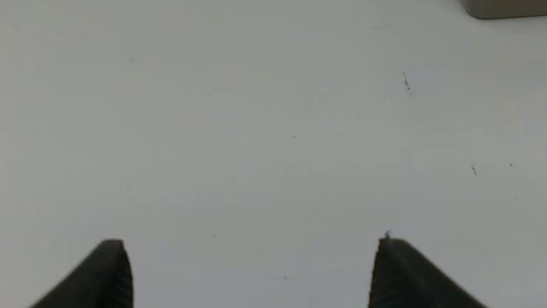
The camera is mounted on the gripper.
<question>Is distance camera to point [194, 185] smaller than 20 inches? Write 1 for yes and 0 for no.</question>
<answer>1</answer>
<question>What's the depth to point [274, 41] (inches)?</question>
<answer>Somewhere near 15.4 inches.</answer>
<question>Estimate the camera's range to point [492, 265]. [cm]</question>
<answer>I'd estimate 27.3 centimeters.</answer>
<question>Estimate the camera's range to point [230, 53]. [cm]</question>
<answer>38.6 centimeters, roughly.</answer>
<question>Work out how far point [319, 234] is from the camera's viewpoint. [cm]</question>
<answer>Maybe 28.7 centimeters.</answer>
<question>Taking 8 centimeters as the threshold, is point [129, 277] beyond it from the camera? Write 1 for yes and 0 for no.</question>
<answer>1</answer>
